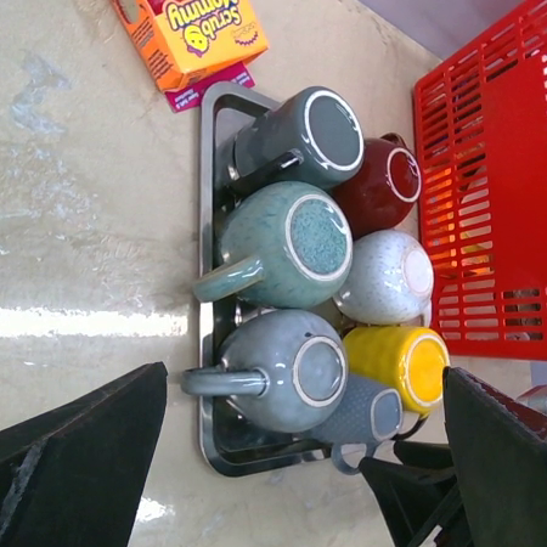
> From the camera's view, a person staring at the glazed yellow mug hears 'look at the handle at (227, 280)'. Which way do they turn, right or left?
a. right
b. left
b. left
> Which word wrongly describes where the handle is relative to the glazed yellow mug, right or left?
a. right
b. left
a. right
